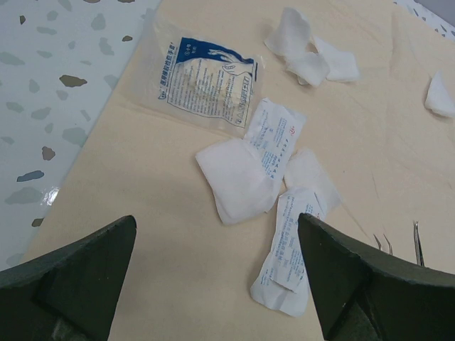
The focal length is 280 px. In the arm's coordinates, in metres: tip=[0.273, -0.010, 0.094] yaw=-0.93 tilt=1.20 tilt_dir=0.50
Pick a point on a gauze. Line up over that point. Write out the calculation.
Gauze: pixel (439, 102)
Going straight down, the gripper lands at: (184, 235)
Error right in the image ≈ 0.360 m
Error up in the image ≈ 0.202 m
Image right, in the arm's axes = (cos(yaw), sin(yaw)) = (cos(-0.93), sin(-0.93)) = (0.598, -0.802)
Image up, in the arm's axes = (-sin(yaw), cos(yaw)) = (0.802, 0.598)
Move = error right * image right + error up * image up = 0.360 * (0.598, -0.802) + 0.202 * (0.802, 0.598) = (0.377, -0.168) m
Target = tip + move = (0.273, -0.010) + (0.377, -0.168) = (0.650, -0.178) m
Length of the move = sqrt(0.377^2 + (-0.168)^2) = 0.413 m
Lined up before moving (within 0.02 m)? 0.413 >= 0.02, so no
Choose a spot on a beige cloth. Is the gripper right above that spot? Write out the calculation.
Beige cloth: pixel (386, 152)
Going straight down, the gripper lands at: (184, 235)
Error right in the image ≈ 0.244 m
Error up in the image ≈ 0.110 m
Image right, in the arm's axes = (cos(yaw), sin(yaw)) = (cos(-0.93), sin(-0.93)) = (0.598, -0.802)
Image up, in the arm's axes = (-sin(yaw), cos(yaw)) = (0.802, 0.598)
Move = error right * image right + error up * image up = 0.244 * (0.598, -0.802) + 0.110 * (0.802, 0.598) = (0.234, -0.130) m
Target = tip + move = (0.273, -0.010) + (0.234, -0.130) = (0.507, -0.140) m
Length of the move = sqrt(0.234^2 + (-0.130)^2) = 0.268 m
Lined up (within 0.02 m)? 0.268 >= 0.02, so no
